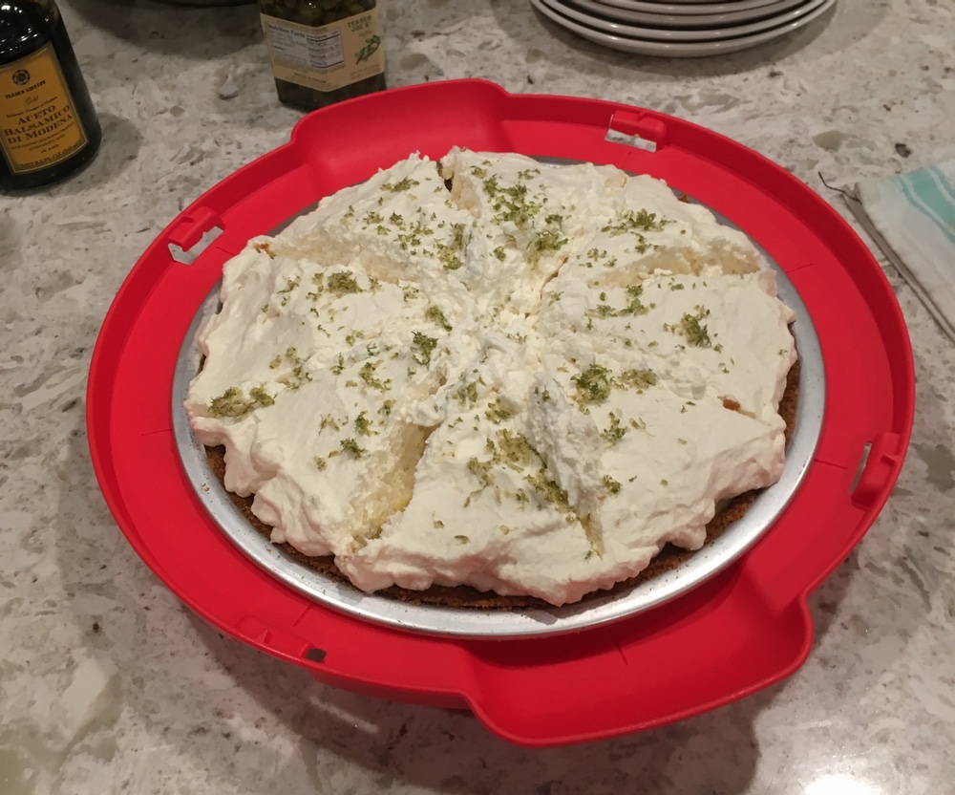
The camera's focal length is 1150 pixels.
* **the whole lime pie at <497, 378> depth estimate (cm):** 43.7
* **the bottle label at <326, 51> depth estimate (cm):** 57.5
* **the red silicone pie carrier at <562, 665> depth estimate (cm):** 41.8
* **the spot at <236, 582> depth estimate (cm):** 43.1
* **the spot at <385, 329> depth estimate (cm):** 46.0
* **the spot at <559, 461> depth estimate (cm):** 41.2
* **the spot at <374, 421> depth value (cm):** 43.0
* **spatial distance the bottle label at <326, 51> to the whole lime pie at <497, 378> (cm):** 23.1
